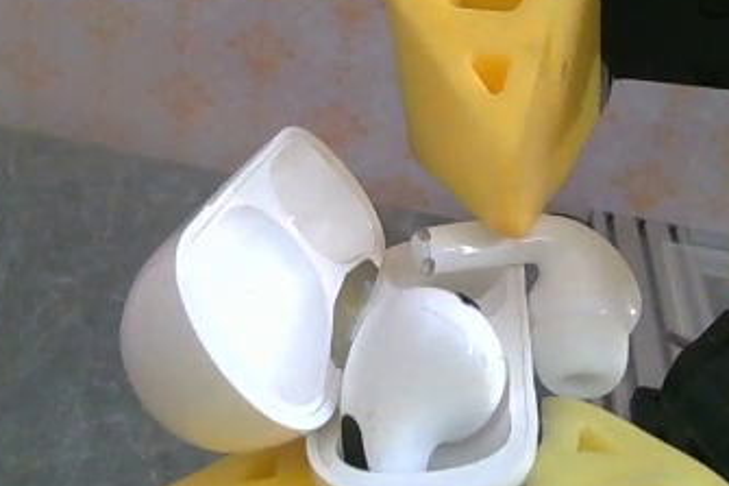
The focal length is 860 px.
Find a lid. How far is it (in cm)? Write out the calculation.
Position in the image: (229, 310)
Opposite edges: (185, 226), (338, 379)
Size in the image = sqrt((338 - 185)**2 + (379 - 226)**2) = 216 px
Real size ~ 2.0 cm
Depth = focal length * real size / size in the image = 860 * 2.0 / 216 = 8.0 cm
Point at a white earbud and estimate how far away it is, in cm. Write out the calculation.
Position in the image: (427, 365)
Opposite edges: (342, 380), (505, 380)
Size in the image = 505 - 342 = 163 px
Real size ~ 1.5 cm
Depth = focal length * real size / size in the image = 860 * 1.5 / 163 = 7.9 cm
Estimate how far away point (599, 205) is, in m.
0.784
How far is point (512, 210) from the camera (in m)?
0.105
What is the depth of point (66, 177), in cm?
69.8
